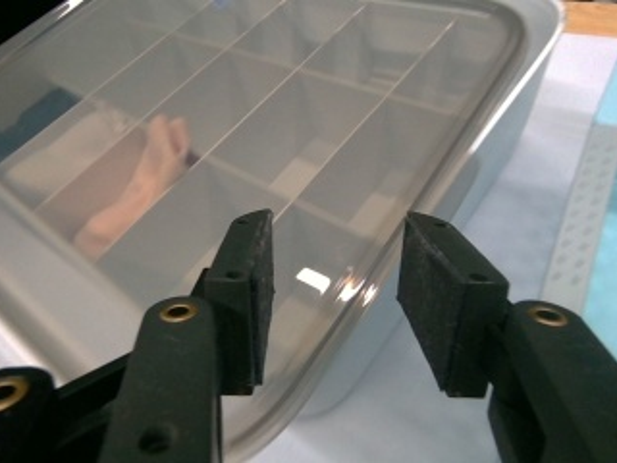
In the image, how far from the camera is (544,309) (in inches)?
2.80

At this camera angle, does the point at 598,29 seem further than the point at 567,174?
Yes

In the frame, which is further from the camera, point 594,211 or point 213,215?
point 213,215

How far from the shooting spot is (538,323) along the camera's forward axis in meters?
0.067

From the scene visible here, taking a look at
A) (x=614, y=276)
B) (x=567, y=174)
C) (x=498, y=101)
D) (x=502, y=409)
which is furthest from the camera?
(x=567, y=174)

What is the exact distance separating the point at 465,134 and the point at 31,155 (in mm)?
256

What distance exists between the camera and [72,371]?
225 mm

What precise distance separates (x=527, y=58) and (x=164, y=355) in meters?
0.197

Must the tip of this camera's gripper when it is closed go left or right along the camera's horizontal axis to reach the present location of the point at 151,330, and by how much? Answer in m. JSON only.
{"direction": "left", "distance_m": 0.032}

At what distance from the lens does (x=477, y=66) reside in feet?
0.828

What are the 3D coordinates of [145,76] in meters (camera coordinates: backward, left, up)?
(-0.304, 0.119, 0.114)

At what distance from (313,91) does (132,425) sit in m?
0.232

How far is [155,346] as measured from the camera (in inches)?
2.45

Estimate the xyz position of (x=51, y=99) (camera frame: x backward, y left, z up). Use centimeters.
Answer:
(-30.0, 18.7, 9.6)

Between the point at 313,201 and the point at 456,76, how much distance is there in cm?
13.3

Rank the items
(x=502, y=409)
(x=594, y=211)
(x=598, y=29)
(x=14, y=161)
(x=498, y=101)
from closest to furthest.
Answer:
(x=502, y=409) < (x=594, y=211) < (x=498, y=101) < (x=14, y=161) < (x=598, y=29)

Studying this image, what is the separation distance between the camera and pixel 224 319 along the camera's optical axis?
0.075 metres

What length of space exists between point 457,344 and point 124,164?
0.229 meters

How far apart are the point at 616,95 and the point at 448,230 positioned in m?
0.113

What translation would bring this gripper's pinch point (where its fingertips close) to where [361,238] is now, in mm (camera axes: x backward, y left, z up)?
(-61, -14, 4)

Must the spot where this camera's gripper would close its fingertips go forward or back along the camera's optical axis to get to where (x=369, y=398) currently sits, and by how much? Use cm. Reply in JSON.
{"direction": "forward", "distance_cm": 7.6}

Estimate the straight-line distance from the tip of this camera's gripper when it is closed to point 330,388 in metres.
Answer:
0.082

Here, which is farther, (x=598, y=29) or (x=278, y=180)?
(x=598, y=29)

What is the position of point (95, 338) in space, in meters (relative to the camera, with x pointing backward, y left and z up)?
(-0.236, 0.121, -0.061)

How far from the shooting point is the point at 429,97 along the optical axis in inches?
9.61

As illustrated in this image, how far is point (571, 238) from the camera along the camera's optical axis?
0.408ft

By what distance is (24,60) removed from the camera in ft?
0.955
